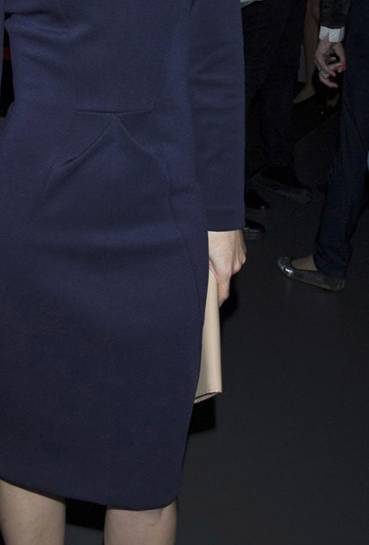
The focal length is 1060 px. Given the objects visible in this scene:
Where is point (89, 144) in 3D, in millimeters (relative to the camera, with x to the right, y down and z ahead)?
(-137, -184, 1515)

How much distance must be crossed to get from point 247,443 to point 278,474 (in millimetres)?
149

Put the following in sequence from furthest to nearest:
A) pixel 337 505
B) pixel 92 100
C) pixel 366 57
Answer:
pixel 366 57 → pixel 337 505 → pixel 92 100

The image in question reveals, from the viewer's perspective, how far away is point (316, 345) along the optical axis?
3.29m

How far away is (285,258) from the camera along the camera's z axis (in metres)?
3.80

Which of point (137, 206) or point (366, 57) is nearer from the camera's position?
point (137, 206)

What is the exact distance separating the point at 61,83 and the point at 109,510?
71 centimetres

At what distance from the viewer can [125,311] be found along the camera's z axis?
161cm

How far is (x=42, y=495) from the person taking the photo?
1773mm

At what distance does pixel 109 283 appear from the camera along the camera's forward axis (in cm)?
159

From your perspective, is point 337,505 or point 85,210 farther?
point 337,505

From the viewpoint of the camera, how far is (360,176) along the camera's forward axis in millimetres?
3498

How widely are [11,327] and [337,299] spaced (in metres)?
2.12

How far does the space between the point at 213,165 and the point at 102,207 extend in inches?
8.7

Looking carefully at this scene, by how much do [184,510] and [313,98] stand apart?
3798 millimetres

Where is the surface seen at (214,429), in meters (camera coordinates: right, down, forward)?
(0.08, 0.41, 2.82)

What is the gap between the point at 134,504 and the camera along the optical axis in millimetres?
1700

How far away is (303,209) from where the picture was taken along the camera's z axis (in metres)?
4.36

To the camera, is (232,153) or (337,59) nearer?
(232,153)

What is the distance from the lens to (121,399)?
5.44ft

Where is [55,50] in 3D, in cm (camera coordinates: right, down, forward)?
(-18, -31, 148)

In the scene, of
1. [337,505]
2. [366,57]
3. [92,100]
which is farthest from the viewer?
[366,57]

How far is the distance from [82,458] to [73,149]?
19.7 inches
